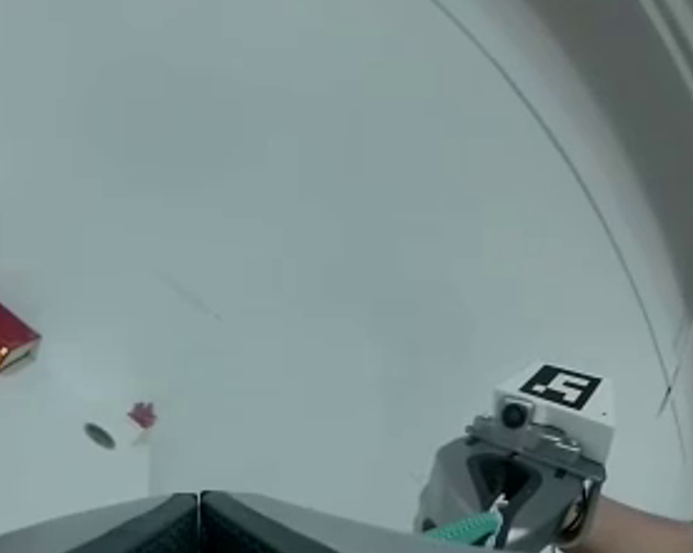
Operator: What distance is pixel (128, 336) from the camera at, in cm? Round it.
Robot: 66cm
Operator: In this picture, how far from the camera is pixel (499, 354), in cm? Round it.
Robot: 112cm
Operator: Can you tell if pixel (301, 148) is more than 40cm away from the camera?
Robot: Yes
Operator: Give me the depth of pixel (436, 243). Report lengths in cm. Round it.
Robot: 101cm
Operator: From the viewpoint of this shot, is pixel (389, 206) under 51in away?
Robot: Yes
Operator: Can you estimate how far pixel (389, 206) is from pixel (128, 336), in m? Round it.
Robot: 0.66m
